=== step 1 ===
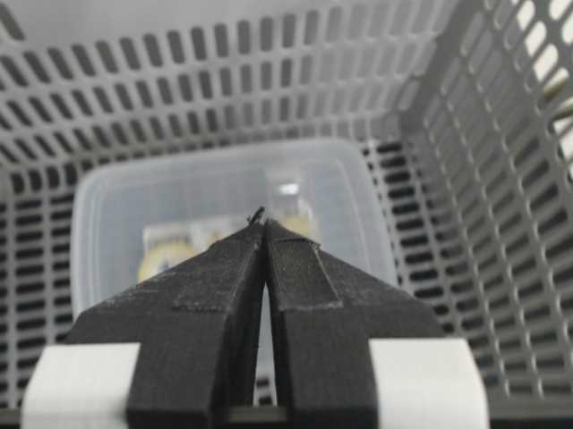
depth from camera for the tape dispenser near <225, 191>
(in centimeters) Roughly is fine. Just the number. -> 40
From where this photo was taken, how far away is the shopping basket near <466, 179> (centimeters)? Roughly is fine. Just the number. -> 44
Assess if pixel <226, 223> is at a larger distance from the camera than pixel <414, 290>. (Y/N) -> N
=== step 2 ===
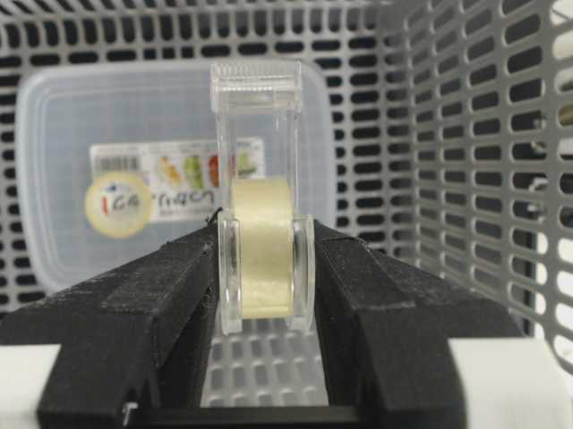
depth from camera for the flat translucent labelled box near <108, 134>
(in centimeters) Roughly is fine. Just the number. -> 38
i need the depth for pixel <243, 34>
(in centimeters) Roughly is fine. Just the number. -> 47
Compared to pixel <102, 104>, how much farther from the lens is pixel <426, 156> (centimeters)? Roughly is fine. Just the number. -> 7
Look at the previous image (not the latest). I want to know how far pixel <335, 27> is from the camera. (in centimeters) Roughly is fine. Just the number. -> 40
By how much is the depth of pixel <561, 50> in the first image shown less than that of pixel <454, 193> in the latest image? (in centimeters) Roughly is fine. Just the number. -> 10
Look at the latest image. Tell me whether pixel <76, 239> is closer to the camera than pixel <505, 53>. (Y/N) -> N
